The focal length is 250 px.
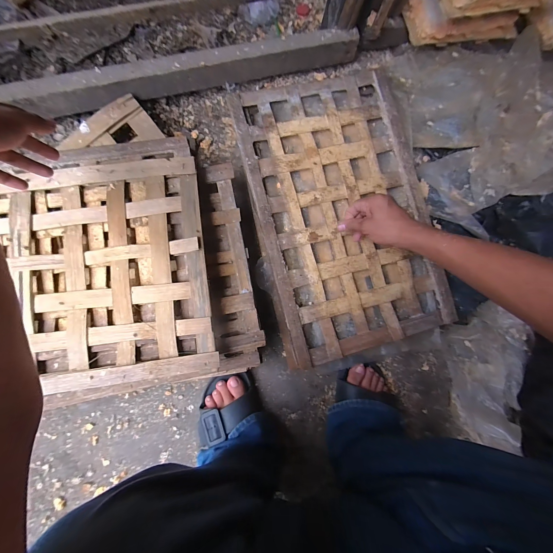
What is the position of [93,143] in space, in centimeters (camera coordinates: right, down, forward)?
(-35.5, -25.8, 48.8)

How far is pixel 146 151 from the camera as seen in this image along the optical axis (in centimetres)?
43.4

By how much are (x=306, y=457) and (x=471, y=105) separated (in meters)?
0.801

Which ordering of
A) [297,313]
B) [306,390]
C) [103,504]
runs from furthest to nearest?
[306,390] → [297,313] → [103,504]

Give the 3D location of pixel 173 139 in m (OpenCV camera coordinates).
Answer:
(-0.175, -0.233, 0.430)

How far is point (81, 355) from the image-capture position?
397 millimetres

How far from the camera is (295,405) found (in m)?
0.521

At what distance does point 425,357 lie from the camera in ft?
1.790

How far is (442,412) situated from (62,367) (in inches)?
28.80

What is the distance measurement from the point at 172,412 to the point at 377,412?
15.52 inches

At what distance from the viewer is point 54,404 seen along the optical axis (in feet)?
1.414

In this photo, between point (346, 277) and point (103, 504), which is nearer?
point (103, 504)

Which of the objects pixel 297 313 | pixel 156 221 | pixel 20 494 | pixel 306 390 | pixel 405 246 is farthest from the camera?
pixel 306 390

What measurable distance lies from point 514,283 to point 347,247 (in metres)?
0.289

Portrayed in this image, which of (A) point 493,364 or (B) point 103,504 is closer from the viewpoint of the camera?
(B) point 103,504

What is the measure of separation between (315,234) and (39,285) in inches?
19.16

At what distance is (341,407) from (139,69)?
2.452ft

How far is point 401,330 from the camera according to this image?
0.491m

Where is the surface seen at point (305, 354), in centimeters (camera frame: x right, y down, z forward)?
(5.5, 14.5, 46.8)

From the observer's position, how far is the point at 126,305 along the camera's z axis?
0.406m

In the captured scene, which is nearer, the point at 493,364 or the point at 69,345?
the point at 69,345

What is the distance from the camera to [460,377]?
0.528 metres

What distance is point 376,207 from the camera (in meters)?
0.404
